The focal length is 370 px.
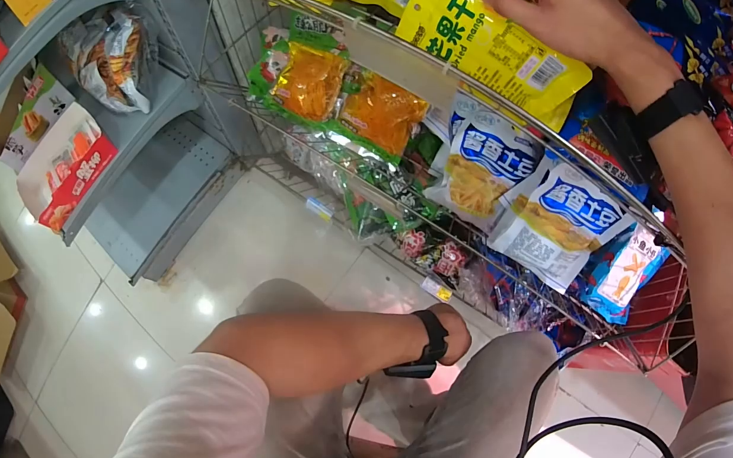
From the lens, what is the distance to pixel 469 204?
570 mm

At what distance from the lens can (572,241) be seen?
0.486m

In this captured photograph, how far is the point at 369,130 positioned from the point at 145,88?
0.417m

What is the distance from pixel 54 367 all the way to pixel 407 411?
1.150 m

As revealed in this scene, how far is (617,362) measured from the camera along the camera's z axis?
0.673 meters

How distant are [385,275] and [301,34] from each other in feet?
2.123

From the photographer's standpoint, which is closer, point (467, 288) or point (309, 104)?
point (309, 104)

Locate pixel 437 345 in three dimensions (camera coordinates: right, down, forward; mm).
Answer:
(85, 137, 410)

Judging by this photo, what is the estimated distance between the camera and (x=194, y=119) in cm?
95.5

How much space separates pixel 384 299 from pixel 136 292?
733mm

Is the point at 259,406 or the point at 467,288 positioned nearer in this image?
the point at 259,406

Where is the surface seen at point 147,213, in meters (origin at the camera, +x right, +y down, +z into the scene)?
(-0.596, -0.045, 0.868)

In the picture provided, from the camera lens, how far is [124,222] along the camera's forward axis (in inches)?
33.90

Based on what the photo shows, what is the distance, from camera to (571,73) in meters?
0.271

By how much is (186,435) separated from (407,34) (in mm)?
405

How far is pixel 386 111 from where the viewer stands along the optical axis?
1.884ft

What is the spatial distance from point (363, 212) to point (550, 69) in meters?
0.516

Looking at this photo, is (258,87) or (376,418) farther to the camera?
(376,418)

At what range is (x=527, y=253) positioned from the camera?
20.47 inches

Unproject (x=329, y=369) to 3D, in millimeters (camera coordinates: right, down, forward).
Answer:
(-35, 134, 329)

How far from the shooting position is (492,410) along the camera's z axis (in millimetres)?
401

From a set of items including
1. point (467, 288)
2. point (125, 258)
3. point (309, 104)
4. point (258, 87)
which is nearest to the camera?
point (309, 104)

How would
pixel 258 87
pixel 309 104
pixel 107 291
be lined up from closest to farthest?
pixel 309 104 < pixel 258 87 < pixel 107 291
